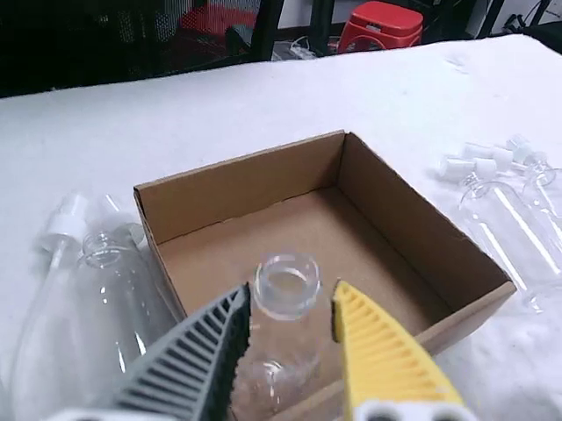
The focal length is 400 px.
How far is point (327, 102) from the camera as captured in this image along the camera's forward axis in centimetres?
44.7

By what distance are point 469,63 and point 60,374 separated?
0.583 meters

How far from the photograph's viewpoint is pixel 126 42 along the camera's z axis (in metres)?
0.540

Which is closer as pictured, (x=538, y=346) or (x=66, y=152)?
(x=538, y=346)

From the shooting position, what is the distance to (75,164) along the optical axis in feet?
1.116

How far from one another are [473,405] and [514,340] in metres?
0.057

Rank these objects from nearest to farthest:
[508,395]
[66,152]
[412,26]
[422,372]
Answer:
[422,372] → [508,395] → [66,152] → [412,26]

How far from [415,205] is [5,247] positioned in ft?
0.921

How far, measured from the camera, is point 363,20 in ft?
5.790

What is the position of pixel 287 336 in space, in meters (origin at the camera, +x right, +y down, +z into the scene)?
(0.003, 0.075, 0.237)

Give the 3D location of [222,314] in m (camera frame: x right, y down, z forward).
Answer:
(-0.016, 0.028, 0.109)

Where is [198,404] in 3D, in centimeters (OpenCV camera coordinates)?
(-1.7, 3.9, 8.1)

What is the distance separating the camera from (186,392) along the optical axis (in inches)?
3.26

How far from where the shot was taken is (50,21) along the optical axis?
48.5 centimetres

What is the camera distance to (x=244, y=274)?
0.269 m

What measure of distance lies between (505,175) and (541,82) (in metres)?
0.248

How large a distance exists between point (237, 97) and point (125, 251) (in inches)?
9.04

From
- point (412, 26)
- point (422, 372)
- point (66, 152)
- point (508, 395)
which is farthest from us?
point (412, 26)

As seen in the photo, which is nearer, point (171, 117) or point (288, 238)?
point (288, 238)

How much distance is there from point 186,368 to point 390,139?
361 mm

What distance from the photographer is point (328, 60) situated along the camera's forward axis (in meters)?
0.522

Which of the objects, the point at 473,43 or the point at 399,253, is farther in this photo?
the point at 473,43

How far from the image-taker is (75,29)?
0.503 m
